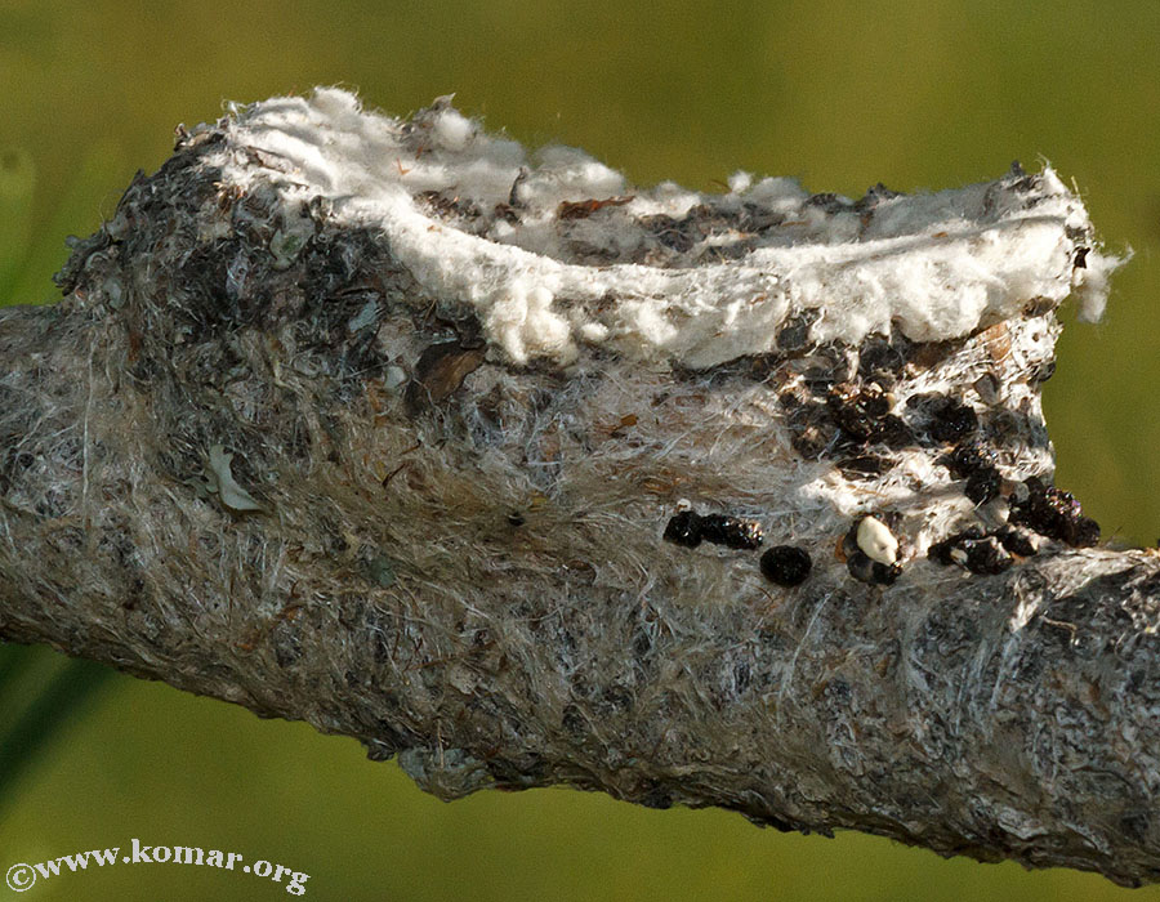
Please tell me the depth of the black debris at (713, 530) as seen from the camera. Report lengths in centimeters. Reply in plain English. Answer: Around 9.2 cm.
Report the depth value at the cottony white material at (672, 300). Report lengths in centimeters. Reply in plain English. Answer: Around 9.4 cm.
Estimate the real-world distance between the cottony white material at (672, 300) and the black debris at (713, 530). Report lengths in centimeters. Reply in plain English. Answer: I'd say 1.2 cm.
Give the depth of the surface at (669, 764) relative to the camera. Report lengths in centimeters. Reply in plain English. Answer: Depth: 9.4 cm.
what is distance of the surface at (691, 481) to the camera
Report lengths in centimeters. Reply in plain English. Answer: Approximately 9.3 cm.
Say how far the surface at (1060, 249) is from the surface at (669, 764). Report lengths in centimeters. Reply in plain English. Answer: roughly 3.6 cm
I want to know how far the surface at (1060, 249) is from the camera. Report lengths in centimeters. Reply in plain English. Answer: It's about 9.9 cm away.
